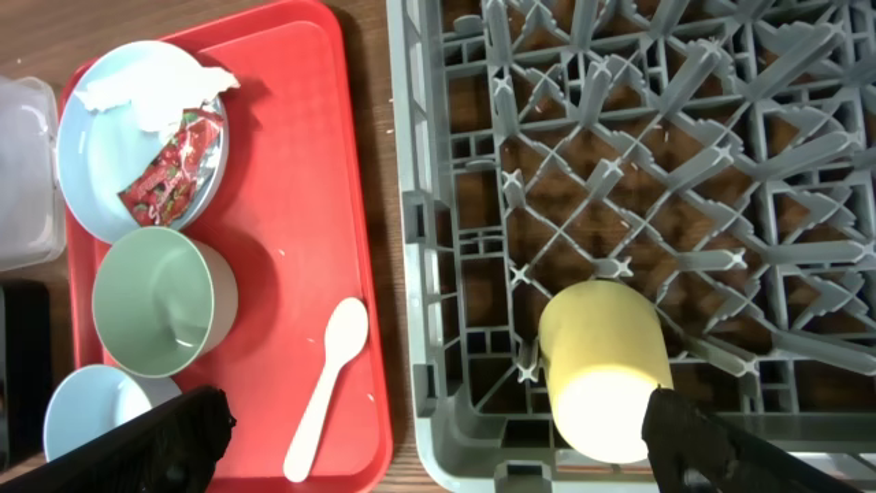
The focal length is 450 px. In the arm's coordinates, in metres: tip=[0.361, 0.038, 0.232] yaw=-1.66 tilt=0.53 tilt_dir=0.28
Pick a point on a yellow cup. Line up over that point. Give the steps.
Yellow cup: pixel (601, 363)
Spot straight below the gripper: (502, 314)
Offset right in the picture ≈ 0.053 m
Offset up in the picture ≈ -0.013 m
Picture right, in the arm's axes = (cos(yaw), sin(yaw)) = (cos(-1.66), sin(-1.66)) = (-0.089, -0.996)
Picture up, in the arm's axes = (-sin(yaw), cos(yaw)) = (0.996, -0.089)
Move = offset right × picture right + offset up × picture up = 0.053 × (-0.089, -0.996) + (-0.013) × (0.996, -0.089) = (-0.018, -0.052) m
New position = tip + move = (0.361, 0.038) + (-0.018, -0.052) = (0.343, -0.014) m
Length of the move = √((-0.018)² + (-0.052)²) = 0.055 m
Already lined up (within 0.02 m)? 0.055 ≥ 0.02, so no
